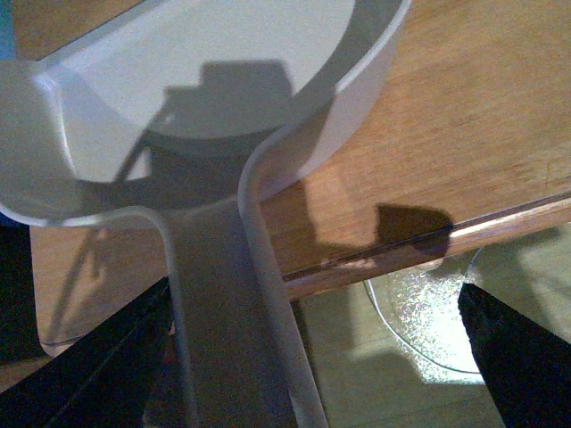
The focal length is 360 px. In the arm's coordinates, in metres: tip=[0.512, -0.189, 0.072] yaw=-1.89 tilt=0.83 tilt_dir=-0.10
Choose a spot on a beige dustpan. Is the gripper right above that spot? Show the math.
Beige dustpan: pixel (205, 80)
Going straight down, the gripper lands at: (354, 317)
Error right in the image: about -0.068 m
Error up in the image: about 0.121 m
Image right, in the arm's axes = (cos(yaw), sin(yaw)) = (cos(-1.89), sin(-1.89)) = (-0.314, -0.949)
Image up, in the arm's axes = (-sin(yaw), cos(yaw)) = (0.949, -0.314)
Move = error right * image right + error up * image up = -0.068 * (-0.314, -0.949) + 0.121 * (0.949, -0.314) = (0.136, 0.027) m
New position = tip + move = (0.512, -0.189) + (0.136, 0.027) = (0.648, -0.162) m
Distance to move = sqrt(0.136^2 + 0.027^2) = 0.139 m
Lined up (within 0.02 m)? 0.139 >= 0.02, so no
